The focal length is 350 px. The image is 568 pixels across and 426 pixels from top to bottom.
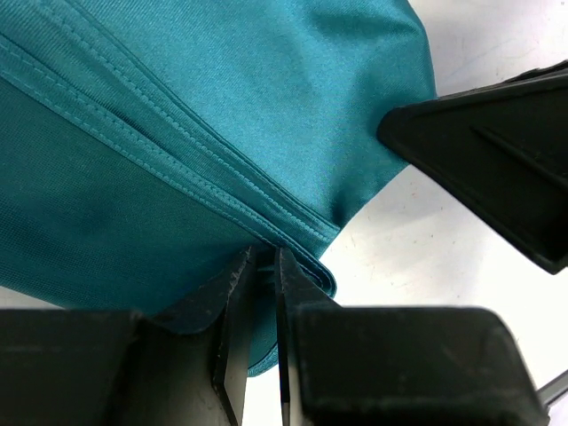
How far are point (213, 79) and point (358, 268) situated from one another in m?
0.122

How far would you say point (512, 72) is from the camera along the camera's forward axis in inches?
7.74

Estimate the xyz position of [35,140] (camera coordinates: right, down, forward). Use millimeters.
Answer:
(-74, -23, 105)

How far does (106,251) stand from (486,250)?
24.2 cm

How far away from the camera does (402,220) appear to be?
194mm

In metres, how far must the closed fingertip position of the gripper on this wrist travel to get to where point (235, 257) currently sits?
0.023

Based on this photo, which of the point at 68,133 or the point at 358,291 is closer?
the point at 68,133

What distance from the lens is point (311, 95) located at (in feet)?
0.453

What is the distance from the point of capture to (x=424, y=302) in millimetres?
231

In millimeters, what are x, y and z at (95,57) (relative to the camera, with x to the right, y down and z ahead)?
(-55, -48, 105)

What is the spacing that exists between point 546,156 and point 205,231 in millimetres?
121

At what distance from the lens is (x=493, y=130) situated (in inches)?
4.71

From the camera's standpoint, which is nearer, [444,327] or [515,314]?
[444,327]

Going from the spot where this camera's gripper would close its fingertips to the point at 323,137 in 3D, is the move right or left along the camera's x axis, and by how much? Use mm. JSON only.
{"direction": "right", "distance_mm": 25}

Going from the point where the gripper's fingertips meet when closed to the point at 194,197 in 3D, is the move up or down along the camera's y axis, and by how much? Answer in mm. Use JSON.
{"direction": "up", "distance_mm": 24}

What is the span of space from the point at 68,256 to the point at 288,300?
8.1cm

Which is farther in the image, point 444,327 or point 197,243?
point 197,243

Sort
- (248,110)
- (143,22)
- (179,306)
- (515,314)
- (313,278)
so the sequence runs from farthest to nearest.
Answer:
1. (515,314)
2. (313,278)
3. (248,110)
4. (143,22)
5. (179,306)

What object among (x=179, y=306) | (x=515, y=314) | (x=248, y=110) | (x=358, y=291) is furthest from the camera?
(x=515, y=314)

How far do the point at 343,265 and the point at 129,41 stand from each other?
13.8 centimetres

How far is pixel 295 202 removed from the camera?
0.483 ft

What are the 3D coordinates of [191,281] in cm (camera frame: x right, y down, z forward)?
(-3.5, 2.6, 14.0)

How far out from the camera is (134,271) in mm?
130

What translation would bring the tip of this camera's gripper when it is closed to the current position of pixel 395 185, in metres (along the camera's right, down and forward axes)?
(0.067, -0.033, 0.033)

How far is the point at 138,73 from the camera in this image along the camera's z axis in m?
0.111

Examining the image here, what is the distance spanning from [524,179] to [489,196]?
12 mm

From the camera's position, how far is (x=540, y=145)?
0.114 metres
